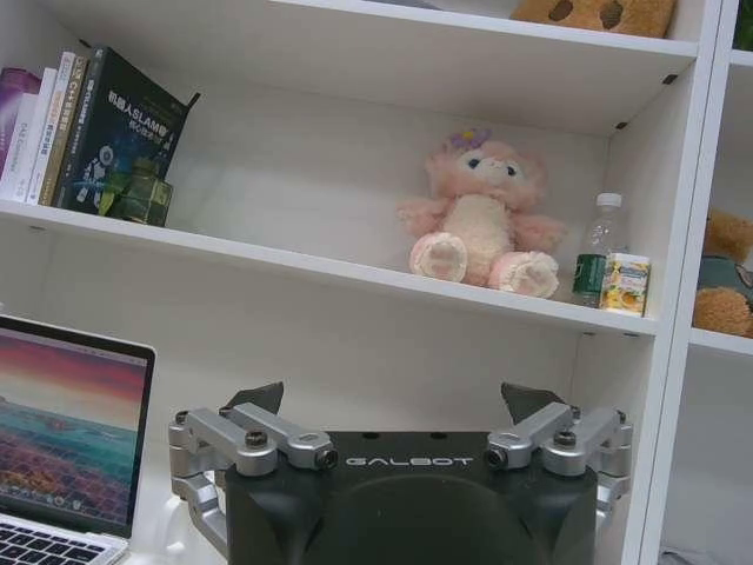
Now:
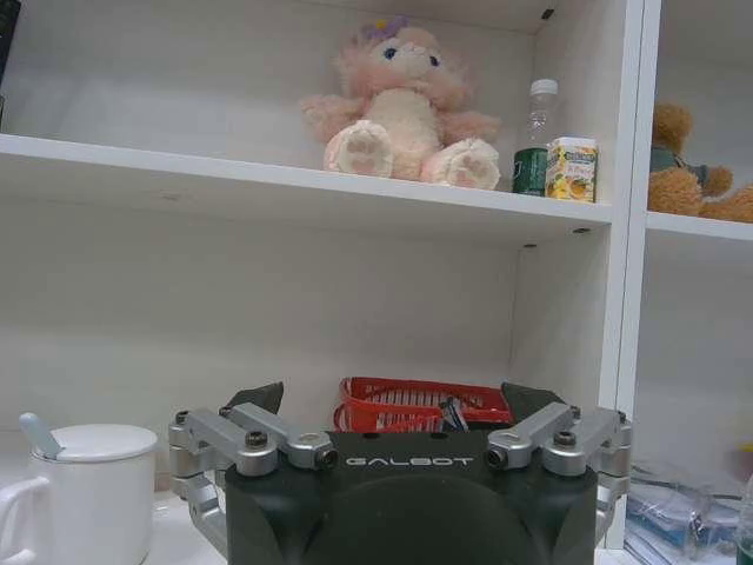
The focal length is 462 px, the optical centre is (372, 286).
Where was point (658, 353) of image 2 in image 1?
[716, 446]
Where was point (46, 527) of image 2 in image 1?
[193, 529]
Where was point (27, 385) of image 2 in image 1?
[160, 404]
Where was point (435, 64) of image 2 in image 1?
[512, 173]
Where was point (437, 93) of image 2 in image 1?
[511, 199]
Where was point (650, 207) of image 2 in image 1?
[695, 324]
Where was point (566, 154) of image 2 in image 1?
[620, 269]
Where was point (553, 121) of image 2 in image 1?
[618, 226]
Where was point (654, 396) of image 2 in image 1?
[710, 488]
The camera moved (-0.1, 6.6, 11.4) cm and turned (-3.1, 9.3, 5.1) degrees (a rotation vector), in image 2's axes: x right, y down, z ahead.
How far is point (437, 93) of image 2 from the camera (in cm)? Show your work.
Match in image 1: (511, 199)
Lens distortion: small
With the camera's turn undone = (511, 199) rotated by (3.1, -9.3, -5.1) degrees = (425, 168)
Parallax in y = 168 - 93 = 75 px
Pixels from centre = 168 - 286 = -118 px
Depth = (focal length * move down - pixels from centre * move ahead) / parallax = (462 * 6.6 - (-118) * 11.4) / 75 = (3049.2 - (-1345.2)) / 75 = 4394.4 / 75 = 58.6 cm
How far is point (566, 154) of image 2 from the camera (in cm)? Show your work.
Match in image 1: (620, 269)
Lens distortion: small
With the camera's turn undone = (620, 269) rotated by (3.1, -9.3, -5.1) degrees = (528, 228)
Parallax in y = 228 - 154 = 74 px
Pixels from centre = 228 - 286 = -58 px
Depth = (focal length * move down - pixels from centre * move ahead) / parallax = (462 * 6.6 - (-58) * 11.4) / 74 = (3049.2 - (-661.2)) / 74 = 3710.4 / 74 = 50.1 cm
